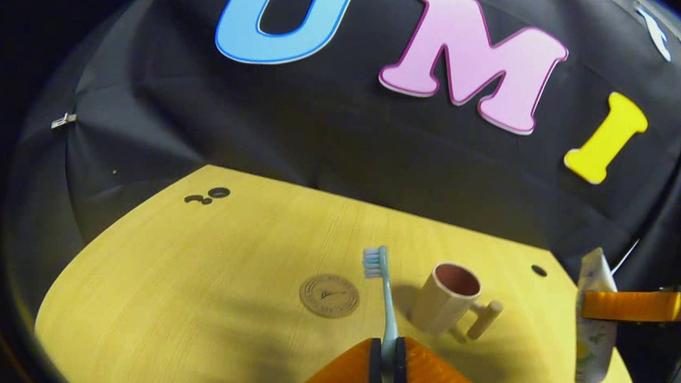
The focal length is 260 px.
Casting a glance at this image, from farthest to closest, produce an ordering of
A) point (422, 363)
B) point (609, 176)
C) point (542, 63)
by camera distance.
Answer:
point (609, 176), point (542, 63), point (422, 363)

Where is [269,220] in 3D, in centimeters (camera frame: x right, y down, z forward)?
(-15.2, 6.4, 53.1)

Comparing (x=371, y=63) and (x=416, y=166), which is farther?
(x=416, y=166)

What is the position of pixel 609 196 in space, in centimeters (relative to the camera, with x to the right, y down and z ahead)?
(78.3, -2.7, 45.5)

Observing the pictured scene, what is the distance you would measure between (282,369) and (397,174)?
504 mm

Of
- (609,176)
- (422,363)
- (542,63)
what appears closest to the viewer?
(422,363)

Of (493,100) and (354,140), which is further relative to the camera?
(354,140)

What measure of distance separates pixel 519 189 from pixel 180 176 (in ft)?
3.063

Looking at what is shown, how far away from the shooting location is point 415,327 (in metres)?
0.320

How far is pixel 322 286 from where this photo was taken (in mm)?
380

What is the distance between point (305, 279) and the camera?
0.389 m

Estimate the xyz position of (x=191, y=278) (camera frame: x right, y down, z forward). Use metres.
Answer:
(-0.238, 0.136, 0.332)

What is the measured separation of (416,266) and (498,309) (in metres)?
0.228

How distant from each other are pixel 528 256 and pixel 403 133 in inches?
21.21

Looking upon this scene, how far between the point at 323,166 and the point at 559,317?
2.281 ft

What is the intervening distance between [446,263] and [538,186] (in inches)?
16.66

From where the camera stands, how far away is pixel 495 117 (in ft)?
1.506

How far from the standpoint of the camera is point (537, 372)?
0.219m

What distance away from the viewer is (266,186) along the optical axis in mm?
670

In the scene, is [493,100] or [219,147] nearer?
[493,100]

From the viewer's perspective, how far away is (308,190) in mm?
684

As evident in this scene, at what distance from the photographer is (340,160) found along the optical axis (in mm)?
606

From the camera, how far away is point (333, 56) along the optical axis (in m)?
0.459
